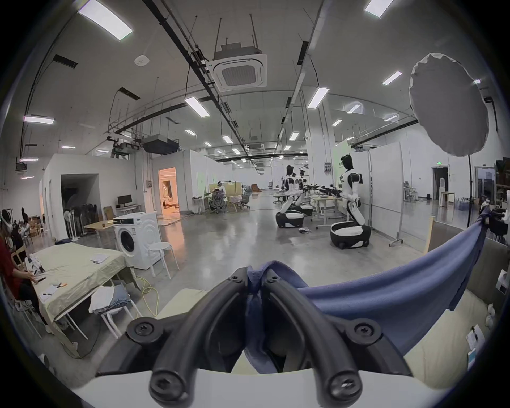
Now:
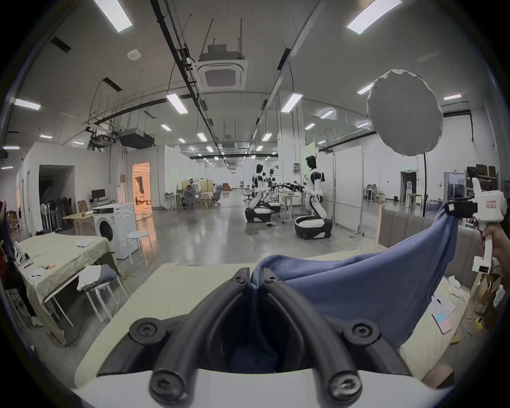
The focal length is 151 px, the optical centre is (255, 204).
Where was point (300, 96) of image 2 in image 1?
[326, 90]
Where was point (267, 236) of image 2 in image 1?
[300, 244]
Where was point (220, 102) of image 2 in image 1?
[242, 103]
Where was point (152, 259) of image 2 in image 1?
[176, 271]
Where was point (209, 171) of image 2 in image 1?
[238, 173]
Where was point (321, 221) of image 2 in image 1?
[359, 228]
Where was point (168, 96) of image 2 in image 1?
[187, 100]
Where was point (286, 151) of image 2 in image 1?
[315, 150]
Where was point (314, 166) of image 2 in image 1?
[350, 167]
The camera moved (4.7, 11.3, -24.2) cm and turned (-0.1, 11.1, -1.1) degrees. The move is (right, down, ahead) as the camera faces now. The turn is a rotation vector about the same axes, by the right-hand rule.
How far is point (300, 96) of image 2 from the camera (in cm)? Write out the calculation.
Same point in image 1: (326, 90)
Lens distortion: too large to triangulate
Estimated depth ≈ 327.5 cm
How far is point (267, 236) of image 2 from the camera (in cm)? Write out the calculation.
Same point in image 1: (300, 244)
Lens distortion: small
With the camera's turn undone = (300, 244) rotated by (0.1, -11.1, 1.1) degrees = (269, 243)
Shift in y = 243 − 236 = 7 px, too small to triangulate
Estimated depth ≈ 306.9 cm
